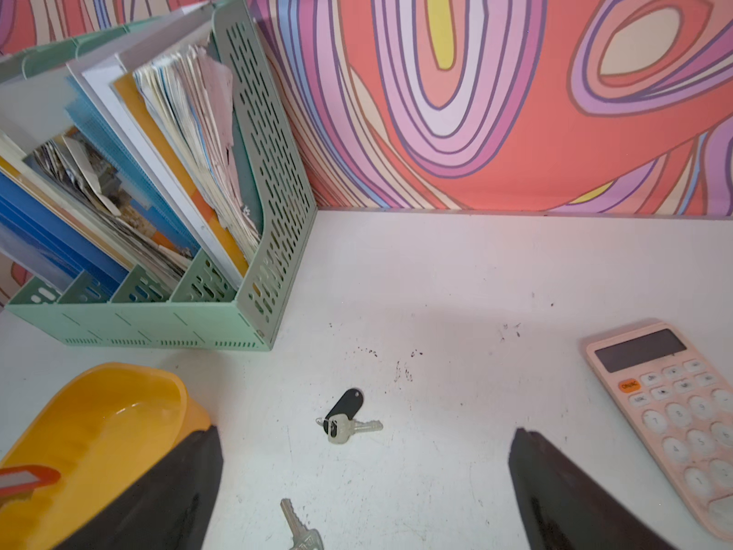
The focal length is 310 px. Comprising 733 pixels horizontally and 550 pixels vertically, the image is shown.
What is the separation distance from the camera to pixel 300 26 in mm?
394

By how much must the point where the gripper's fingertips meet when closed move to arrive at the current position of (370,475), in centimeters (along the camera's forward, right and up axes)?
(18.1, 0.2, -11.8)

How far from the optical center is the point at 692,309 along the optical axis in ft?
1.03

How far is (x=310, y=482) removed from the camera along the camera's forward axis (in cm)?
28.2

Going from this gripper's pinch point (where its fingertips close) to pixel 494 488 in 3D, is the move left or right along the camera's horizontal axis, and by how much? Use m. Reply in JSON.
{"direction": "right", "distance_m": 0.104}

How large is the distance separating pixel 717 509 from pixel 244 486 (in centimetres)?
37.3

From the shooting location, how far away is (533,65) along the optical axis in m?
0.35

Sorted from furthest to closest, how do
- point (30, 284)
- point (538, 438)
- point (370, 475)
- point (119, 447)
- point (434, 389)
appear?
point (30, 284) → point (119, 447) → point (434, 389) → point (370, 475) → point (538, 438)

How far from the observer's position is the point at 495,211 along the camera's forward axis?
1.565 feet

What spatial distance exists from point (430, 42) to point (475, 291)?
0.931 ft

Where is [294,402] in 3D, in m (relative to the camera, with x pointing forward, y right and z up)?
(0.333, -0.078, -0.128)

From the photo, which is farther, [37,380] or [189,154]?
[37,380]

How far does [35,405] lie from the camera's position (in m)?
0.40

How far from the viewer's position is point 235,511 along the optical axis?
0.917ft

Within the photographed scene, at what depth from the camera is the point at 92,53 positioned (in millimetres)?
264

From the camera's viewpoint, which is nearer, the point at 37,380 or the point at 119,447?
the point at 119,447

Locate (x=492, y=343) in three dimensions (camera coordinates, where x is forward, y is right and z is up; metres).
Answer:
(0.333, 0.137, -0.069)

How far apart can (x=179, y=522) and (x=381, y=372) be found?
0.27 m

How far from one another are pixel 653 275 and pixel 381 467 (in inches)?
14.18

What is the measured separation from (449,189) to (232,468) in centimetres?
44.0

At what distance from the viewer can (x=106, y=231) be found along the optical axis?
0.36 metres

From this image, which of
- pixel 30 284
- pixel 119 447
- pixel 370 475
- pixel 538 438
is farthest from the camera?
pixel 30 284

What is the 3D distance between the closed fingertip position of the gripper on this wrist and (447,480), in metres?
0.21

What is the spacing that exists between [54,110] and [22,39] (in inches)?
16.49

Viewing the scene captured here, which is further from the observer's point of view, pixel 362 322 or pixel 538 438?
pixel 362 322

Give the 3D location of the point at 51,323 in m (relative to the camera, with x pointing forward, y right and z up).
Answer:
(0.411, -0.416, -0.060)

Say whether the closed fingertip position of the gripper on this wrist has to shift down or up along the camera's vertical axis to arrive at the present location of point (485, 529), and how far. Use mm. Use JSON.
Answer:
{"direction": "down", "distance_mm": 134}
